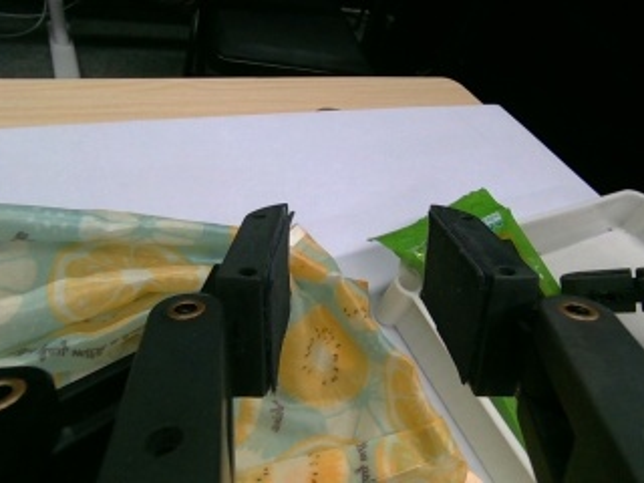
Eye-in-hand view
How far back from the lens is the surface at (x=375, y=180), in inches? 14.9 inches
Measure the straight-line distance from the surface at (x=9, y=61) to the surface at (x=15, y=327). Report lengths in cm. 157.5 centimeters
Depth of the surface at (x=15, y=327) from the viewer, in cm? 13.6 centimeters
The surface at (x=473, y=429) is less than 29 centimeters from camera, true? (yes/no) yes
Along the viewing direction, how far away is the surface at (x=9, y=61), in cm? 133.1 centimeters
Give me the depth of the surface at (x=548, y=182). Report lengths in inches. 18.2 inches
